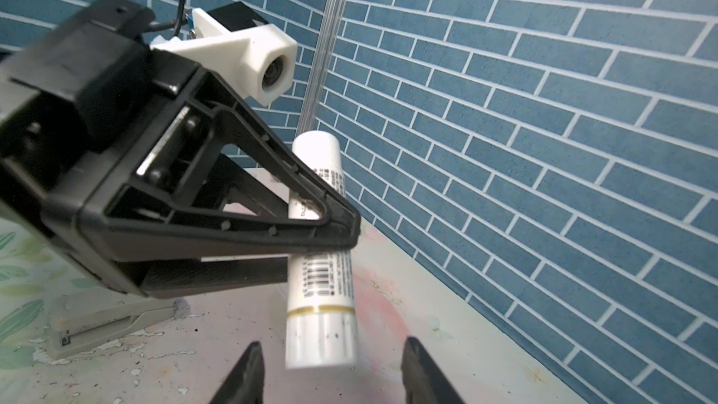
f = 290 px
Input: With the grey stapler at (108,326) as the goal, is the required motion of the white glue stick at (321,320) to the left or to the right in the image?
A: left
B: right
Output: A: left
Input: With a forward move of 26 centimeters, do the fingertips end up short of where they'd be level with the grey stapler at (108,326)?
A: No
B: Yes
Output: A: No
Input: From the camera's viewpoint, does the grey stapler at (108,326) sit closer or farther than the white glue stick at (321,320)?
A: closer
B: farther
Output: B: farther
